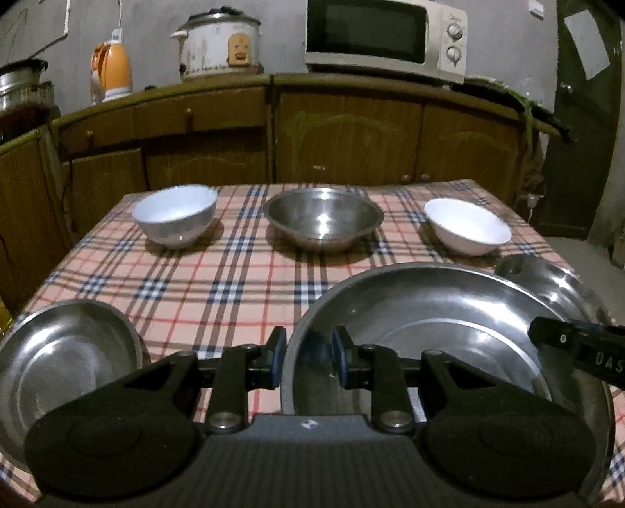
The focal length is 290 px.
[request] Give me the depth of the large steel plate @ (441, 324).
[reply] I'd estimate 20.5cm.
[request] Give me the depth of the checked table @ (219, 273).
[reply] I'd estimate 36.4cm.
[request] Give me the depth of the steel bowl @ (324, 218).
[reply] I'd estimate 46.3cm.
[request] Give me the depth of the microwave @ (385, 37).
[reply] I'd estimate 59.1cm.
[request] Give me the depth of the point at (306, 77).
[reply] I'd estimate 60.2cm.
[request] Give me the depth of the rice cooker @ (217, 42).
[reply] I'd estimate 64.5cm.
